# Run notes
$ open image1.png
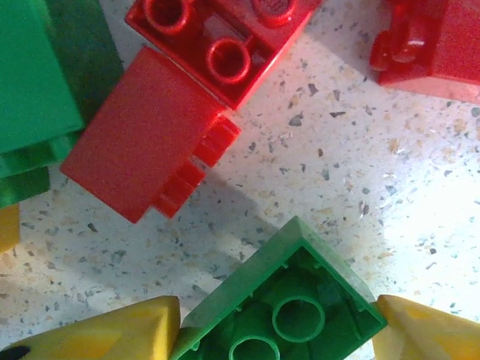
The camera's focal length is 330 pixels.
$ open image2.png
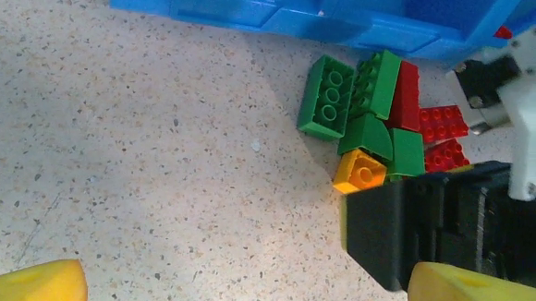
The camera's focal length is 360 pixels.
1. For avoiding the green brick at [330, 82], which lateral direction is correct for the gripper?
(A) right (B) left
B
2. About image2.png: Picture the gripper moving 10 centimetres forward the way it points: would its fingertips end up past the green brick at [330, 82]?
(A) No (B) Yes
A
